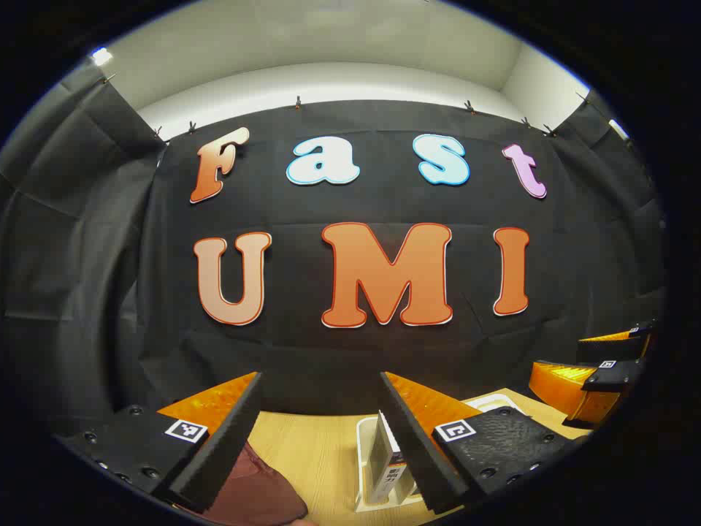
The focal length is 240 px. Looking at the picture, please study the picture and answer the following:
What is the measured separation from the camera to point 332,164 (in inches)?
27.09

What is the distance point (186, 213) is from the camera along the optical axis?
2.261 ft

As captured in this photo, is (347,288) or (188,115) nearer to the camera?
(347,288)

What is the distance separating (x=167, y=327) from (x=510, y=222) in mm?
1283

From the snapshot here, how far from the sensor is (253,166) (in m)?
0.693

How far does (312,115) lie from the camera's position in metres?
0.712

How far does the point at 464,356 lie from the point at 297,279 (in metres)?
0.606

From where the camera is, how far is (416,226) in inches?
25.45

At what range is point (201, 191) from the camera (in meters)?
0.686

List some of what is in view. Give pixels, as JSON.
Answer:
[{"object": "schoolbag", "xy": [261, 489]}]

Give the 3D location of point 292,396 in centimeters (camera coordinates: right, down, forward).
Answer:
(-17.2, 49.2, 62.5)

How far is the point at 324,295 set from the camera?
0.634m

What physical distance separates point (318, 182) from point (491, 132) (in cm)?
76.4

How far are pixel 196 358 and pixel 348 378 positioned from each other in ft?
1.796

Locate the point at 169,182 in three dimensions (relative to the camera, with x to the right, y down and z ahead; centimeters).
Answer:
(-74.1, -39.8, 70.6)

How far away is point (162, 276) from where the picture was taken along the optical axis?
26.30 inches
